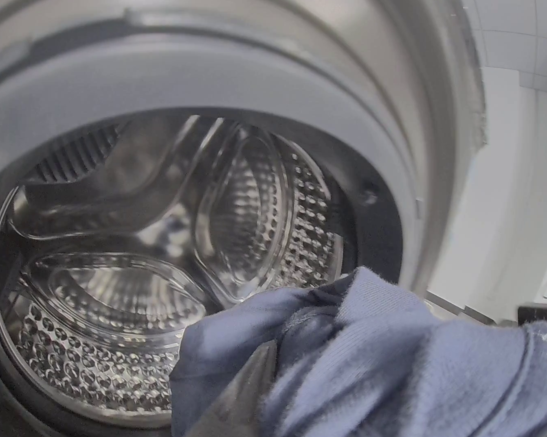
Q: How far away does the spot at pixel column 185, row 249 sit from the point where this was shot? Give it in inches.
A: The spot at pixel column 185, row 249 is at a depth of 14 inches.
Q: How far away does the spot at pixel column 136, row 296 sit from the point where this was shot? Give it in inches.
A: The spot at pixel column 136, row 296 is at a depth of 13 inches.
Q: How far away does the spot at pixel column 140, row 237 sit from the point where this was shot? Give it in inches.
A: The spot at pixel column 140, row 237 is at a depth of 12 inches.
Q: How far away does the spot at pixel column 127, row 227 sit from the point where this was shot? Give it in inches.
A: The spot at pixel column 127, row 227 is at a depth of 11 inches.
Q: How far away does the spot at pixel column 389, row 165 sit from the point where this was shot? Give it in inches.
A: The spot at pixel column 389, row 165 is at a depth of 3 inches.
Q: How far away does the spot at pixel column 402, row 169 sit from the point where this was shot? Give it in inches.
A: The spot at pixel column 402, row 169 is at a depth of 4 inches.
